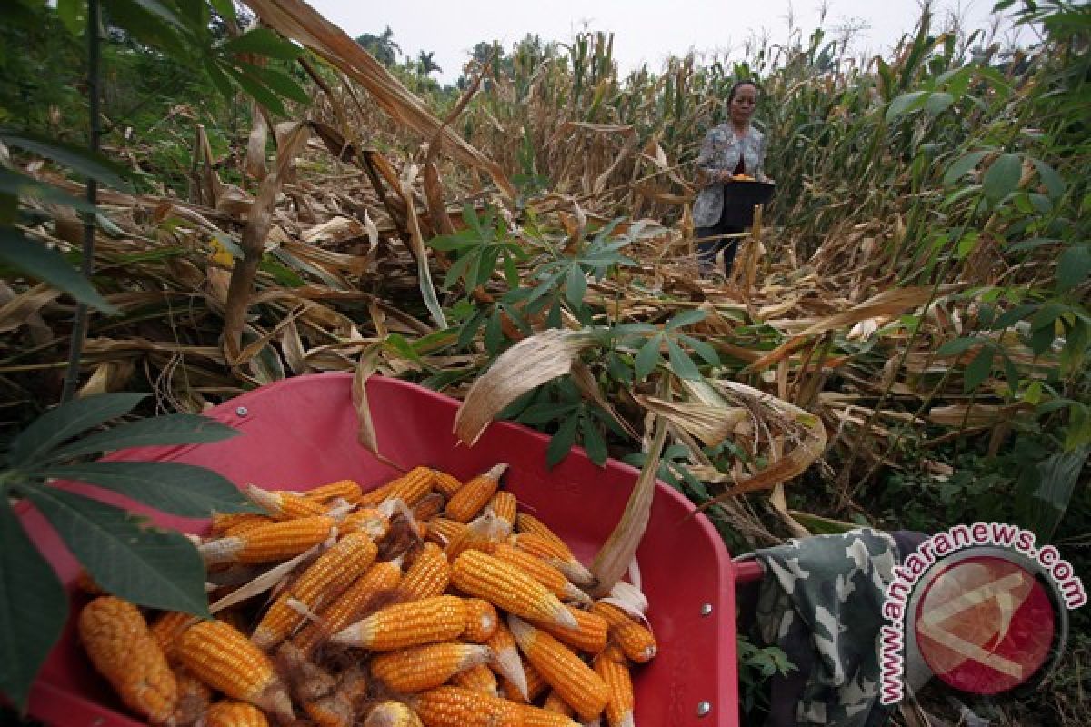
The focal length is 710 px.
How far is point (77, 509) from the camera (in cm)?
87.4
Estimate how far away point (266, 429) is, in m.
1.750
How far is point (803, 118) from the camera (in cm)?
531.7
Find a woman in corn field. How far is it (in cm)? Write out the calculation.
Position in the image: (721, 170)
Endpoints: (704, 274), (747, 81)
Size in the image = √((747 - 704)² + (274 - 81)²) = 198 px
Physical size ≈ 135.0 cm
Distance = focal length · physical size / size in the image = 710 · 135.0 / 198 = 484.1 cm
